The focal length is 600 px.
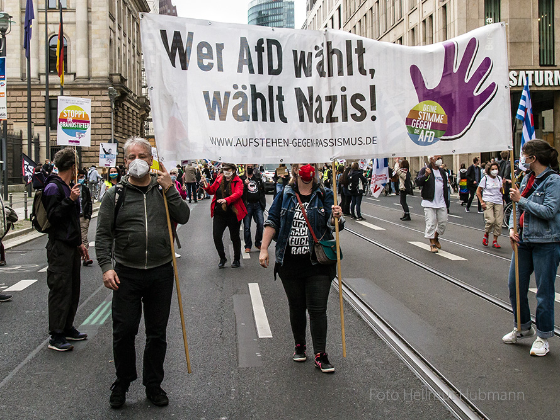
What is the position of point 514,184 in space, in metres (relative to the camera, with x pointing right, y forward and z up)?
(2.13, 5.44, 0.23)

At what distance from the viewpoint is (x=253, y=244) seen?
13.5 m

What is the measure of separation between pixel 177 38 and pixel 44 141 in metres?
43.1

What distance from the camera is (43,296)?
7995 millimetres

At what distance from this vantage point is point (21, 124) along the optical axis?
146 feet

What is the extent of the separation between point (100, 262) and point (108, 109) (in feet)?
142

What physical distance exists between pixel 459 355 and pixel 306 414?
1860 millimetres

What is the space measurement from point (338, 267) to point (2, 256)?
794 centimetres

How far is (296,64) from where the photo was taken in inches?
199

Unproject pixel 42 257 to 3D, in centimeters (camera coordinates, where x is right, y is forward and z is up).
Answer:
(-471, 1185, -95)

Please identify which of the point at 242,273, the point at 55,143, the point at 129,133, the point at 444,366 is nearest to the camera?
the point at 444,366

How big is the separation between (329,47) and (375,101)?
0.63 metres

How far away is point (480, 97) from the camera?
18.2ft

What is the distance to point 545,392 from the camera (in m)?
4.41

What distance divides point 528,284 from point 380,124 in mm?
2021

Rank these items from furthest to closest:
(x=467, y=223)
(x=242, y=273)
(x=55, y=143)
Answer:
(x=55, y=143), (x=467, y=223), (x=242, y=273)

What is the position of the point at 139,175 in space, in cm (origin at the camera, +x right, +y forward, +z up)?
(-99, 420, 24)

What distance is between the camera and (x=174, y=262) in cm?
435

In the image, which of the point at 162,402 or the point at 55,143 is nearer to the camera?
the point at 162,402

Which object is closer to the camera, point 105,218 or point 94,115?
point 105,218

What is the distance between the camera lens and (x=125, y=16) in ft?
183

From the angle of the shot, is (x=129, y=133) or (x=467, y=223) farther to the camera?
(x=129, y=133)

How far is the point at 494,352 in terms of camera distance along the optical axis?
5351 mm
